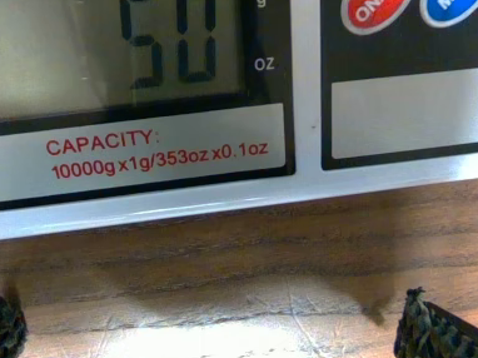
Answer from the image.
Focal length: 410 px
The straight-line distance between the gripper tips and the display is 6.7 centimetres.
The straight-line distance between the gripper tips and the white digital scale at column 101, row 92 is 5.8 centimetres.
